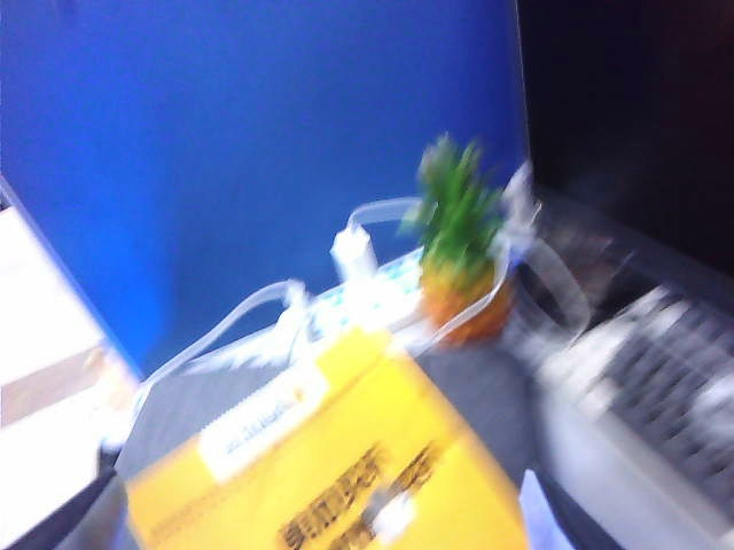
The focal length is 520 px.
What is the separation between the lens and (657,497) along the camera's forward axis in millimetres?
410

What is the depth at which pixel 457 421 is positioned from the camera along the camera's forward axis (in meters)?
0.487

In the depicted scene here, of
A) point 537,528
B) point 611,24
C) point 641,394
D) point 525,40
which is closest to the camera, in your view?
point 537,528

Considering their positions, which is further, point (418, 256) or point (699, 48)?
point (418, 256)

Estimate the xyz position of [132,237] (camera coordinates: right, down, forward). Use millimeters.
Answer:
(-258, -38, 561)

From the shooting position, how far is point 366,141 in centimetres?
62.3

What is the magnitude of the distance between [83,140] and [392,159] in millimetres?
336

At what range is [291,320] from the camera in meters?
0.668

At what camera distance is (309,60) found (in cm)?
55.4

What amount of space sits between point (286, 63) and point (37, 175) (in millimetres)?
265

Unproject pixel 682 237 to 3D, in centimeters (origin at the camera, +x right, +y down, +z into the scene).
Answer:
(19.5, -2.2, 33.0)

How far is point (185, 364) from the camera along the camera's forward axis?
0.658 m

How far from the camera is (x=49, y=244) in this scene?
53.0cm

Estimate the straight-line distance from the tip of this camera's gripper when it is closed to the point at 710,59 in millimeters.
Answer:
285

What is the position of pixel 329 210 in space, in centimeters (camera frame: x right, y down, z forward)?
(-5.4, -7.8, 64.4)

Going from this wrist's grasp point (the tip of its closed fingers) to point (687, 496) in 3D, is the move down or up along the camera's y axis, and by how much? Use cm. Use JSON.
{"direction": "down", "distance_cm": 12.4}

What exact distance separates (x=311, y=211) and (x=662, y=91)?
0.415 meters

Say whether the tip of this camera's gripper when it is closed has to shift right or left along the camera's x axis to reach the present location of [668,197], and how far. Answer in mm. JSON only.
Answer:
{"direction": "right", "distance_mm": 192}

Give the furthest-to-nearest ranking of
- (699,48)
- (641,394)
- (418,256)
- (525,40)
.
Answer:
(418,256) > (641,394) > (525,40) > (699,48)

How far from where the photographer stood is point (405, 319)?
2.048 ft

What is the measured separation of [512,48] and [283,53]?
0.951 ft

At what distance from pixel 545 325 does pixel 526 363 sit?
57 mm

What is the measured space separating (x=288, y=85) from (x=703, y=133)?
40.3cm

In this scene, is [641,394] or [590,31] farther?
[641,394]

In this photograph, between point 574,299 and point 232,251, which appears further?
point 232,251

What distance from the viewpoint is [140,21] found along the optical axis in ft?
1.565

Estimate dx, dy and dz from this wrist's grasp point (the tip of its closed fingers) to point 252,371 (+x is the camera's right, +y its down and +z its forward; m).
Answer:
(-0.133, 0.079, 0.517)
